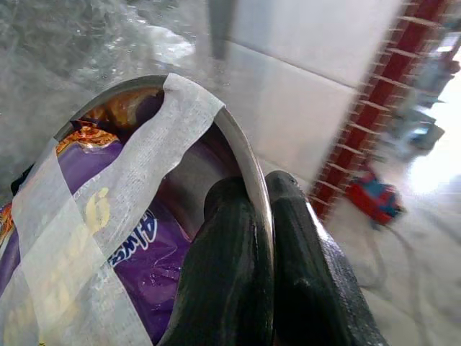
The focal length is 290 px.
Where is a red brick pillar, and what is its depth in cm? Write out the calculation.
Pixel: (390, 77)
Endpoints: (358, 94), (391, 112)
Apparent size = sqrt((391 - 358)^2 + (112 - 94)^2) = 38 px
Real size ≈ 7.1 cm
Distance from the camera = focal length * real size / apparent size = 290 * 7.1 / 38 = 54.2 cm
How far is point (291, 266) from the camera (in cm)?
6.1
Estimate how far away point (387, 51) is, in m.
0.52
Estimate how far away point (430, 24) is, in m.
0.47
